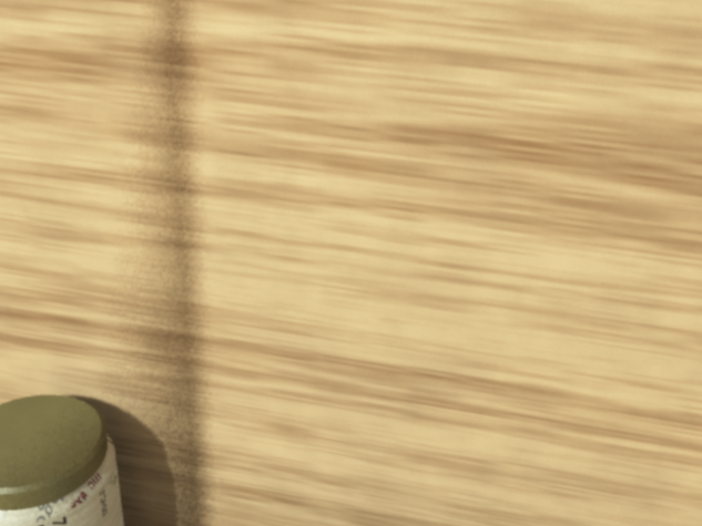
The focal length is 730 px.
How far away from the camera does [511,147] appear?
320mm

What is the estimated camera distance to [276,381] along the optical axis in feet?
1.33

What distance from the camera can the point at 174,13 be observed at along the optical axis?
32.5 centimetres

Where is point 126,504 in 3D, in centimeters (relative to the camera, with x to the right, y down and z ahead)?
(-14.5, 15.6, 47.4)

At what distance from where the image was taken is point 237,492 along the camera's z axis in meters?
0.45

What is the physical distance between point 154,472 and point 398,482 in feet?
0.51

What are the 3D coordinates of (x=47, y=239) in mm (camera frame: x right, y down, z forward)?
(-163, -12, 393)

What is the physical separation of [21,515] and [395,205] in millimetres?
239

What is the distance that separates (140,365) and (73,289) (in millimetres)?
57

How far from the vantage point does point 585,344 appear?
355 millimetres

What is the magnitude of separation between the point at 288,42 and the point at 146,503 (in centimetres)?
31.0

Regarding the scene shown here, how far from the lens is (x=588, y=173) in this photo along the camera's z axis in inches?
12.52

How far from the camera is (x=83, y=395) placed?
439 mm

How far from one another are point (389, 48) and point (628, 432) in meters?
0.23

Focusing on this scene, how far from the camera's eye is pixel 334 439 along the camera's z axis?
1.359 feet

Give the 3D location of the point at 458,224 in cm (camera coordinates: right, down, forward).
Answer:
(5.1, -1.8, 34.1)

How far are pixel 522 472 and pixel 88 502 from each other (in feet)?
0.76

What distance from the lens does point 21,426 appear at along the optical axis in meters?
0.39
